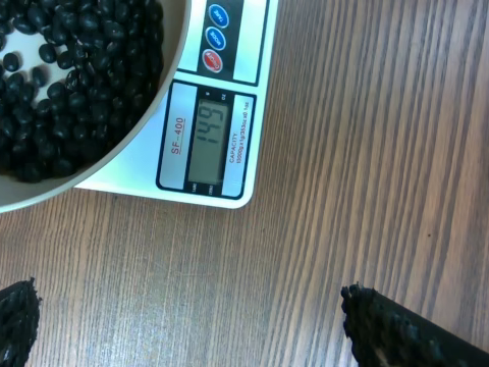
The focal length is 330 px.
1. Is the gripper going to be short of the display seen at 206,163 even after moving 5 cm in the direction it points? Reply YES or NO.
YES
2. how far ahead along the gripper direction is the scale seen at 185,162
117 mm
